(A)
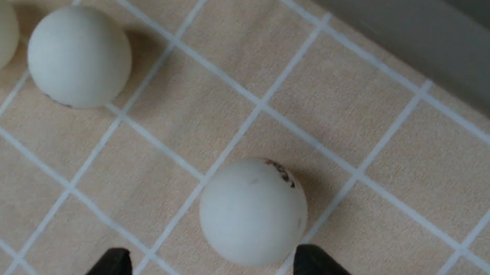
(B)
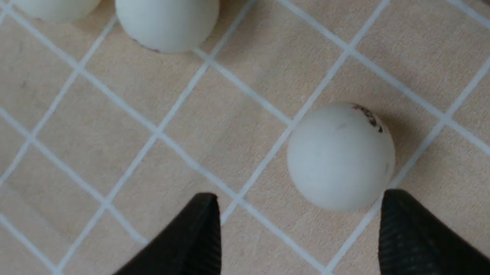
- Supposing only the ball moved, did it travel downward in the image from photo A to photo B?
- No.
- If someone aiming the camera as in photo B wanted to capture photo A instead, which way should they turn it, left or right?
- Right.
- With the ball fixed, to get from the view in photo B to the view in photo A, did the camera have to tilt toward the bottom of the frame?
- No.
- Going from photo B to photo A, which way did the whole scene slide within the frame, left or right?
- Left.
